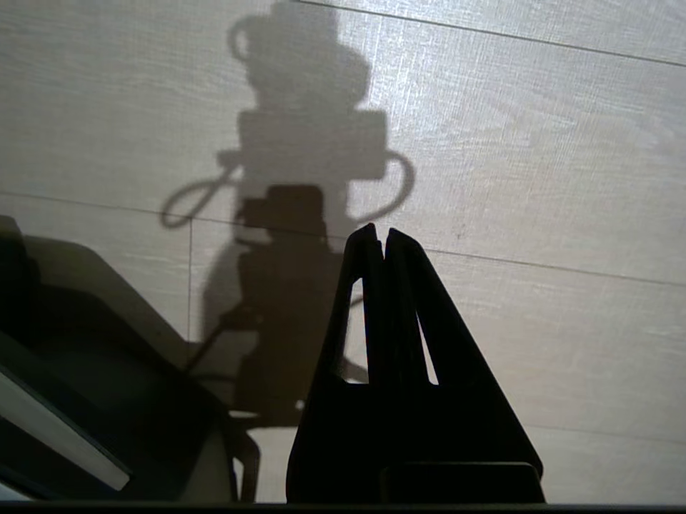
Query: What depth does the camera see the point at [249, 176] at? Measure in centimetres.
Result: 42 centimetres
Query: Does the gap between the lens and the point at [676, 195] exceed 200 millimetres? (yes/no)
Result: yes
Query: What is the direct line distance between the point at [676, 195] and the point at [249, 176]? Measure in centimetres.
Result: 40 centimetres
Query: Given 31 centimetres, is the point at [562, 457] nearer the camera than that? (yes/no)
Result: no
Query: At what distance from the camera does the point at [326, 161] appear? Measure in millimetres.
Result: 415 millimetres
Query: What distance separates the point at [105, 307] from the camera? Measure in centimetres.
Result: 47 centimetres
